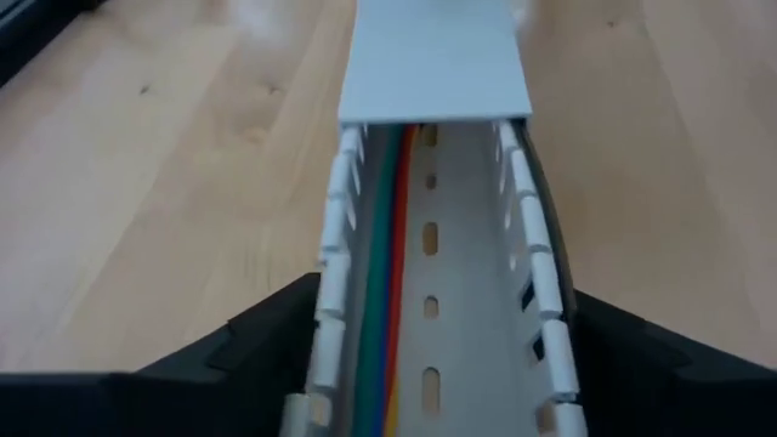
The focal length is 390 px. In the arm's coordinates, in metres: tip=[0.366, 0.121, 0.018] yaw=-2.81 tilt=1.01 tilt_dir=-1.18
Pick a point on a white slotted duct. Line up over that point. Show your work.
White slotted duct: pixel (432, 231)
Where the gripper would land: (428, 307)
Offset right in the picture ≈ 0.003 m
Offset up in the picture ≈ 0.027 m
Picture right, in the arm's axes = (cos(yaw), sin(yaw)) = (cos(-2.81), sin(-2.81)) = (-0.946, -0.326)
Picture up, in the arm's axes = (-sin(yaw), cos(yaw)) = (0.326, -0.946)
Move = offset right × picture right + offset up × picture up = 0.003 × (-0.946, -0.326) + 0.027 × (0.326, -0.946) = (0.006, -0.027) m
New position = tip + move = (0.366, 0.121) + (0.006, -0.027) = (0.372, 0.094) m
Distance to move = √(0.006² + (-0.027)²) = 0.028 m
Lined up already (within 0.02 m)? 0.028 ≥ 0.02, so no
